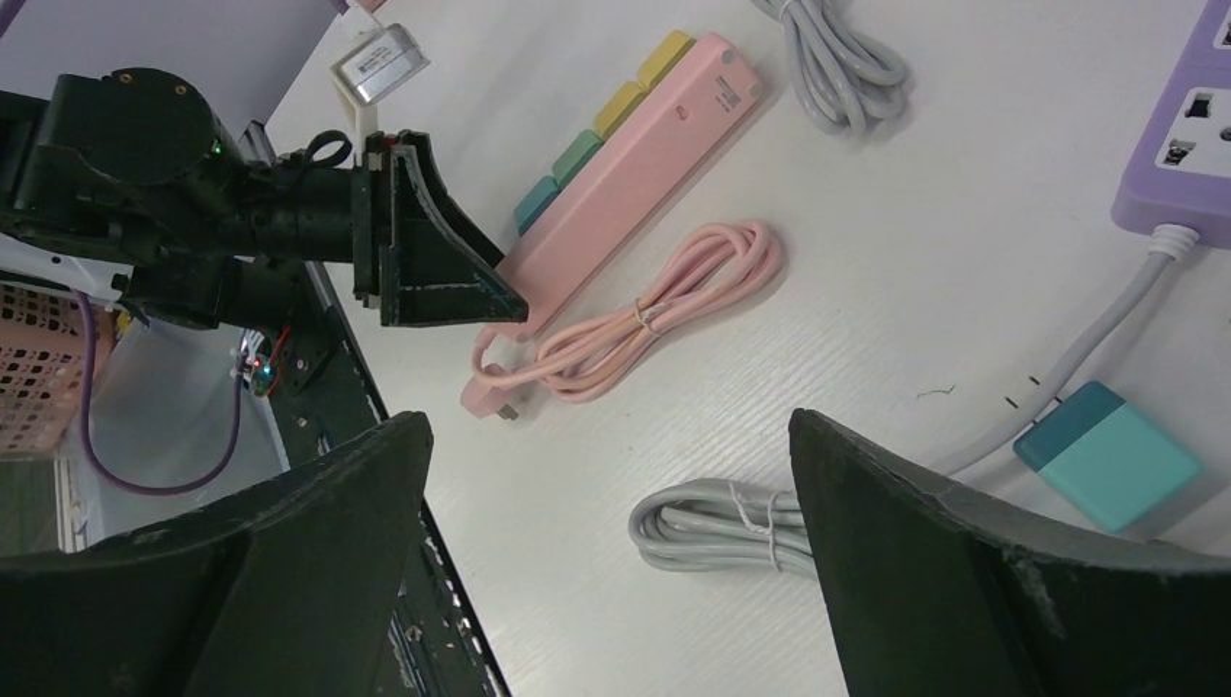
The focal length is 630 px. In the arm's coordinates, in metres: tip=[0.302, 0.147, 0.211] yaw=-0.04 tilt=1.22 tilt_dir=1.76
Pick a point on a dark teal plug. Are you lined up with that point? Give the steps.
Dark teal plug: at (1096, 449)
Going straight down, the gripper lands at: (822, 476)
Error right in the picture: about 0.110 m
Error up in the picture: about 0.003 m
Picture right, in the arm's axes = (cos(yaw), sin(yaw)) = (cos(-0.04), sin(-0.04)) = (0.999, -0.040)
Picture up, in the arm's axes = (-sin(yaw), cos(yaw)) = (0.040, 0.999)
Move = error right * picture right + error up * picture up = 0.110 * (0.999, -0.040) + 0.003 * (0.040, 0.999) = (0.110, -0.001) m
New position = tip + move = (0.302, 0.147) + (0.110, -0.001) = (0.412, 0.146) m
Distance to move = sqrt(0.110^2 + (-0.001)^2) = 0.110 m
Lined up (within 0.02 m)? 0.110 >= 0.02, so no
